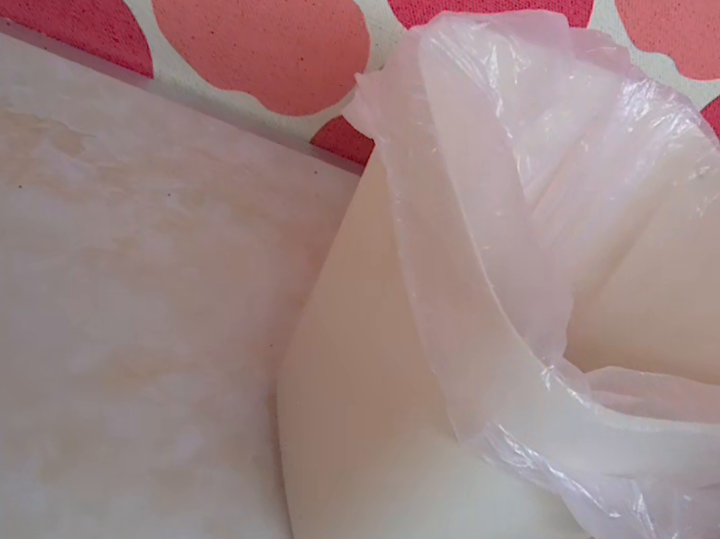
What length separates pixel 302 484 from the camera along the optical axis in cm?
39.3

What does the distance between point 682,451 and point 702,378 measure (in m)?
0.152

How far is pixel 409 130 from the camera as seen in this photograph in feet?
0.848

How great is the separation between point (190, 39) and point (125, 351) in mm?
295

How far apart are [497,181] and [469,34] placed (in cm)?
9.2

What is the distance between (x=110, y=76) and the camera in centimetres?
59.9

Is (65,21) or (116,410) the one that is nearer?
(116,410)

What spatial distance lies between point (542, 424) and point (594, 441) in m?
0.018

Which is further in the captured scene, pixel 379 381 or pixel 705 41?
pixel 705 41

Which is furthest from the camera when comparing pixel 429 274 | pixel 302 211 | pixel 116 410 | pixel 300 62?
pixel 300 62

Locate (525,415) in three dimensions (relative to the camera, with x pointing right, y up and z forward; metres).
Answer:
(0.055, -0.045, 0.209)

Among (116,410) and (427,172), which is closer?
(427,172)

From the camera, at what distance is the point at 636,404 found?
0.693ft

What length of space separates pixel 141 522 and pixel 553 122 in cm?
31.7

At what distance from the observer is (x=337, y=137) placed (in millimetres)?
679

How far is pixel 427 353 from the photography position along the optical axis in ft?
0.775

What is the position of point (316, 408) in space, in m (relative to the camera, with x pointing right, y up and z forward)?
(-0.023, -0.075, 0.372)

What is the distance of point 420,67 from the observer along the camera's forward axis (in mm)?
280

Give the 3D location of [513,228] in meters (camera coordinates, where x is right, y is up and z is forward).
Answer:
(0.057, 0.014, 0.238)

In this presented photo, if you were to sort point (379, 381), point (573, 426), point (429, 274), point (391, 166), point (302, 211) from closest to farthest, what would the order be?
point (573, 426) < point (429, 274) < point (391, 166) < point (379, 381) < point (302, 211)

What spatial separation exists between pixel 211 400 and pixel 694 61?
515mm

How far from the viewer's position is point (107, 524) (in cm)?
38.1

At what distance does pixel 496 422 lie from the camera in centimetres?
21.7
